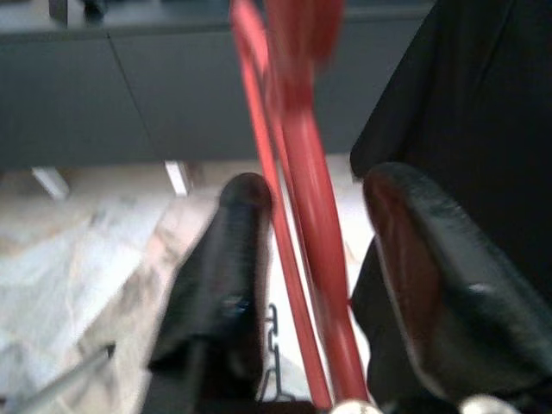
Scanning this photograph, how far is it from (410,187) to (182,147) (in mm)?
831

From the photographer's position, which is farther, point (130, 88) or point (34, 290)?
point (34, 290)

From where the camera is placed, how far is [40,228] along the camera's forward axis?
3.514ft

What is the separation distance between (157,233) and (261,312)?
41.01 inches

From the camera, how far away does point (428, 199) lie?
0.242 feet

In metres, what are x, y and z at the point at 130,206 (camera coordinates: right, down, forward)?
(-0.467, 0.005, 1.115)

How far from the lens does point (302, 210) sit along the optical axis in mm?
94

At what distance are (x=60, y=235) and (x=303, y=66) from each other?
118.4cm

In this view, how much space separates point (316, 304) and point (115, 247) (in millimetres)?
1042

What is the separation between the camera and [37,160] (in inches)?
34.69

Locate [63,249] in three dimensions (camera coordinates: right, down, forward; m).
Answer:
(-0.624, 0.131, 1.016)

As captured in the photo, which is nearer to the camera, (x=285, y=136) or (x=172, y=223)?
(x=285, y=136)

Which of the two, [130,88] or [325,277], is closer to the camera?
[325,277]

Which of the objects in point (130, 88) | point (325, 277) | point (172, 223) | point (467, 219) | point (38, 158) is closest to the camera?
point (467, 219)

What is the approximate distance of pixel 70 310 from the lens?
35.27 inches

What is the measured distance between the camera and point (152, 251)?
1001mm

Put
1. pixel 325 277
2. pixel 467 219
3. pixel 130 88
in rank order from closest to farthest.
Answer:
1. pixel 467 219
2. pixel 325 277
3. pixel 130 88

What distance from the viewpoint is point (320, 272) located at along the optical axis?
3.76 inches

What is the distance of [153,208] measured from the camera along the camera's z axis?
3.630 feet

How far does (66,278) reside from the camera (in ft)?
3.136

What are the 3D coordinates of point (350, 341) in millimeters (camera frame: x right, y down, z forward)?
(19, 36, 92)

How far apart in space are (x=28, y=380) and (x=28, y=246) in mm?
404

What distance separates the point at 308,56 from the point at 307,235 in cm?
4.5
